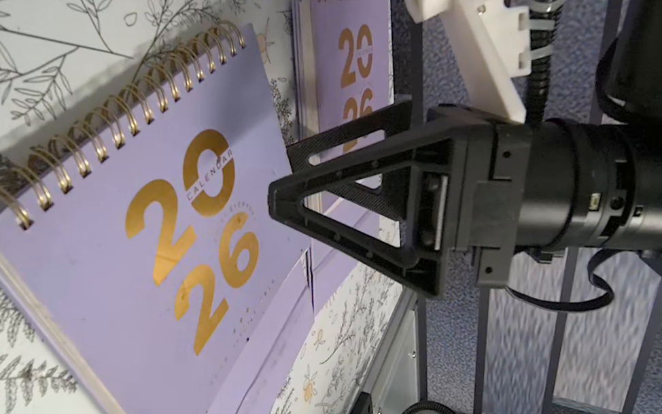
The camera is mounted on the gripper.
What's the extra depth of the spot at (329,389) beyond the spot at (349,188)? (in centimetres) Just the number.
18.8

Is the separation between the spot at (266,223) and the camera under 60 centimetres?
Yep.

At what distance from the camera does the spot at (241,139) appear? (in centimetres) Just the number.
22.7

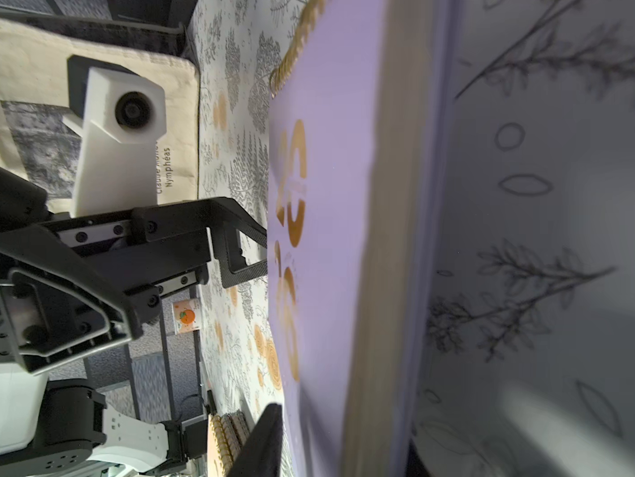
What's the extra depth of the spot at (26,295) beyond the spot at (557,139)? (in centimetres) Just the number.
7.2

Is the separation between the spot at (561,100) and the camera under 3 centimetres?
Nope.

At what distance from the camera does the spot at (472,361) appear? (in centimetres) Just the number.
8.6

